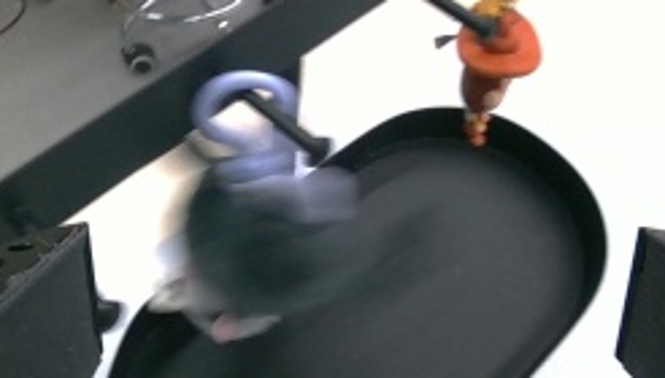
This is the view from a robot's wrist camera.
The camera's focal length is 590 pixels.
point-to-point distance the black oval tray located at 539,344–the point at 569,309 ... 3 centimeters.
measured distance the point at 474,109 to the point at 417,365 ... 13 centimeters.
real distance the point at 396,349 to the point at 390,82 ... 19 centimeters.
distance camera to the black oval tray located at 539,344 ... 31 centimeters.
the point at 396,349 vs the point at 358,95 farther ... The point at 358,95.
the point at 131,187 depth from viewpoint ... 38 centimeters.
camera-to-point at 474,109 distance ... 28 centimeters.
